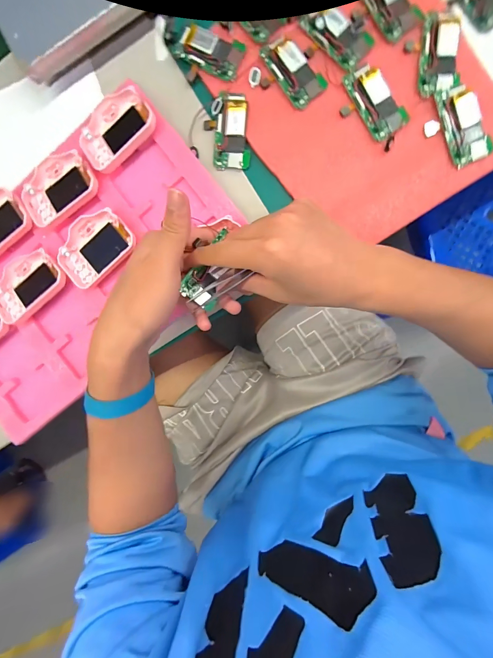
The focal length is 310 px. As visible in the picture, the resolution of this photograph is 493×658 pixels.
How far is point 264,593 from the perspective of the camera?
0.241 metres

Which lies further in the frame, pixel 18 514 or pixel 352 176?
pixel 18 514

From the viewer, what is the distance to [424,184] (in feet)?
1.007

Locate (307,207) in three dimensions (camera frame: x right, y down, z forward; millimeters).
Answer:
(47, -93, 236)

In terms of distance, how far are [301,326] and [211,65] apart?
32.6cm

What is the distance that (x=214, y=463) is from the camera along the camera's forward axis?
0.481 m

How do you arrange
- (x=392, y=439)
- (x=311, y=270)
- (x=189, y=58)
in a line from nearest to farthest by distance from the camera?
(x=311, y=270), (x=189, y=58), (x=392, y=439)

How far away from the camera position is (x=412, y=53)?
11.80 inches

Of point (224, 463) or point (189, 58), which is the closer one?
point (189, 58)

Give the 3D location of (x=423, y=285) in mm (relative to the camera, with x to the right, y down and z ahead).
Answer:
(151, -37, 263)

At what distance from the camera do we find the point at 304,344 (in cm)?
46.6

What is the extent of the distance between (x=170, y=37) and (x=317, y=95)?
0.177m

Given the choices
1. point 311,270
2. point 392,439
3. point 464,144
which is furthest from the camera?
point 392,439

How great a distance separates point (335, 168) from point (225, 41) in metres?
0.171

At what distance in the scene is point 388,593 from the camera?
18.1 cm

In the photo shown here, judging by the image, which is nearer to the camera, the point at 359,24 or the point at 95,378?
the point at 95,378

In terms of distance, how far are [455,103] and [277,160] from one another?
17.1 centimetres

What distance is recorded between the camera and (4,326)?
34.8 cm

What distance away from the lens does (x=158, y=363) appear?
504 mm

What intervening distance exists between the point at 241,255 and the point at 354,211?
6.15 inches

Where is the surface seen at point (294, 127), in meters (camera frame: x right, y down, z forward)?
(0.051, -0.210, 0.322)

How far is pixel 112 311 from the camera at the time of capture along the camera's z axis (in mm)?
243

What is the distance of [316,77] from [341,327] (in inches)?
11.78
